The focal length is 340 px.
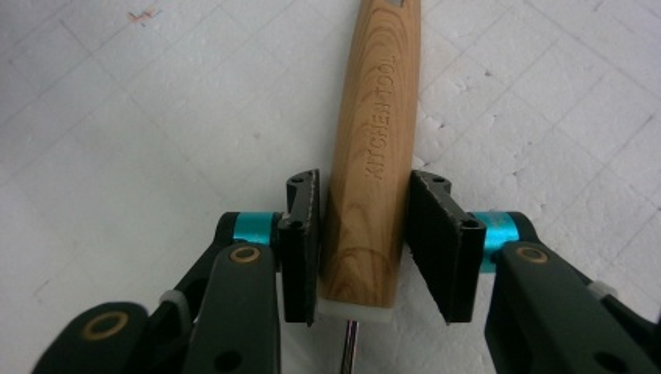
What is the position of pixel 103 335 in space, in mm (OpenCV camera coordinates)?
(-32, 21, 48)

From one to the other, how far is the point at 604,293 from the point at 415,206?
0.135ft

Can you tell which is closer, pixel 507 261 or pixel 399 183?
pixel 507 261

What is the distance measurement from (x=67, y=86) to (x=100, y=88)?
0.043ft

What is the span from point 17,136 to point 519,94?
0.18m

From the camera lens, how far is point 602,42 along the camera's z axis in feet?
0.38

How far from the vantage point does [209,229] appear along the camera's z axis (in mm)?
112

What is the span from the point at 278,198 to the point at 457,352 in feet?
0.24

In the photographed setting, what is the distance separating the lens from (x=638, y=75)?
114 mm

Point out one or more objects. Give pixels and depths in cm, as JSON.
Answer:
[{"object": "handle", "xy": [374, 156], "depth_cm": 9.8}]

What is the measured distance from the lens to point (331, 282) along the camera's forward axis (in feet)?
0.29

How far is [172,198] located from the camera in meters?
0.11

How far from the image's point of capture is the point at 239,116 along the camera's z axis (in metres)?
0.12

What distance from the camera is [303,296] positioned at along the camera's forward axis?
70 millimetres

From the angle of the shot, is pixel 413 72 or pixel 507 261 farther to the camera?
pixel 413 72

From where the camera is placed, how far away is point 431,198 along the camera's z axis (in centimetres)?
7.7

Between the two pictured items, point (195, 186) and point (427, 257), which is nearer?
point (427, 257)

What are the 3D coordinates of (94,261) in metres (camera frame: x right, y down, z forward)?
(-0.078, 0.025, 0.112)
